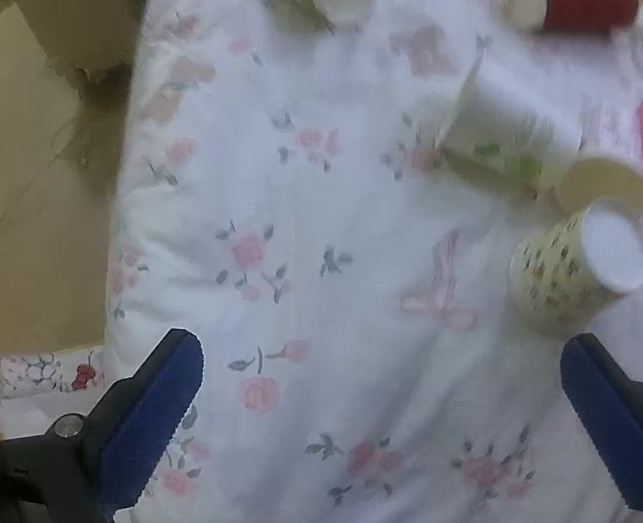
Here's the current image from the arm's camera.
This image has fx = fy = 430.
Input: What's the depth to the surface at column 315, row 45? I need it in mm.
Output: Approx. 309 mm
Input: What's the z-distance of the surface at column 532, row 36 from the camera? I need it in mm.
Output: Approx. 327 mm
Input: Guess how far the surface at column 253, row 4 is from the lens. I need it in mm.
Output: Approx. 313 mm
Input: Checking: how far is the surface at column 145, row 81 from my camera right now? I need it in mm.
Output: Approx. 296 mm
